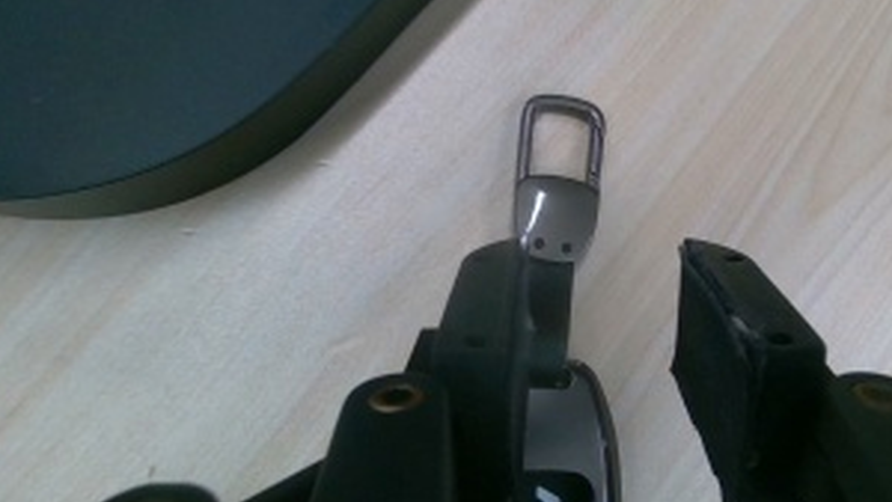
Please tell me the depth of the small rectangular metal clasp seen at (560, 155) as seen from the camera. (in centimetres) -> Looks like 16.5 cm.
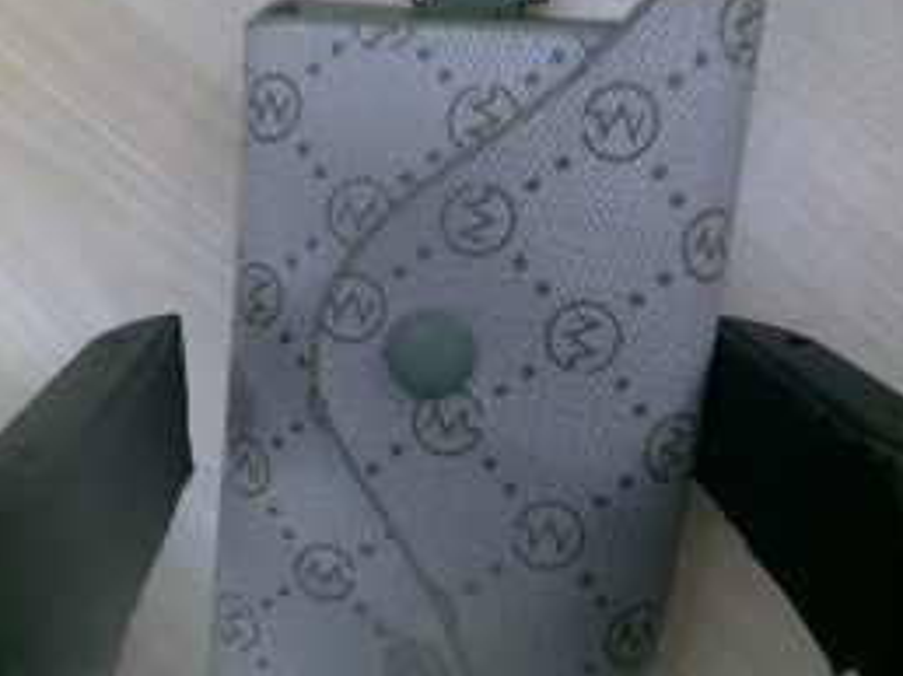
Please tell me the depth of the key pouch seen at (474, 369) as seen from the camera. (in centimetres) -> Looks like 8.9 cm.
